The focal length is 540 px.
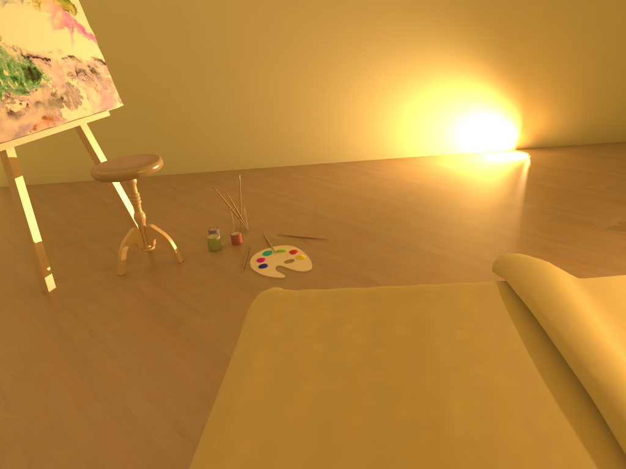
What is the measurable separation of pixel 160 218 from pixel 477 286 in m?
2.52

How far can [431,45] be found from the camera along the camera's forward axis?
3.91m

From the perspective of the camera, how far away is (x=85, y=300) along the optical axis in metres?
2.58

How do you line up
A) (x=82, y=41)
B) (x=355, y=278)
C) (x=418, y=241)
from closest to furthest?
(x=355, y=278) → (x=418, y=241) → (x=82, y=41)

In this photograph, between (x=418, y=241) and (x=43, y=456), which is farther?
(x=418, y=241)

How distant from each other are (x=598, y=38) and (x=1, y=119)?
3.77 metres

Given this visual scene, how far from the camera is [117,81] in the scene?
13.9 feet

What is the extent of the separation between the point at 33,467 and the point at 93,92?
6.92ft

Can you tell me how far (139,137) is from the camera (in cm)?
439

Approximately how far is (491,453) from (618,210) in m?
2.42

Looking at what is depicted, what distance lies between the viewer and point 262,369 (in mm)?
1253

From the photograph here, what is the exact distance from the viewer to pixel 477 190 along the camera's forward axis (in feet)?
11.2

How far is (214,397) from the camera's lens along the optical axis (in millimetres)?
1835

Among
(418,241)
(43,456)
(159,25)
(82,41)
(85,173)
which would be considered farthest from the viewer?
(85,173)

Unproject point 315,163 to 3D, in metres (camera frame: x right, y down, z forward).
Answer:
(0.02, -0.57, 4.35)

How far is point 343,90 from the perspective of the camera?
4098mm

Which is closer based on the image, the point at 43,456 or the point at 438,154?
the point at 43,456

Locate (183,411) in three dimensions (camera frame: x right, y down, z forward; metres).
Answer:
(-0.43, 0.58, 1.78)

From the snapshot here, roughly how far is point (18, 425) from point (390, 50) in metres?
3.30

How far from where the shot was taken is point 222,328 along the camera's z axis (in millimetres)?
2227

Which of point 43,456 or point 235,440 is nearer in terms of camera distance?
point 235,440

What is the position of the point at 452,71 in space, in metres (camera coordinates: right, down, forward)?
(1.02, -1.19, 3.97)

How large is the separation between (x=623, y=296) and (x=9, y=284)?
2.79 m
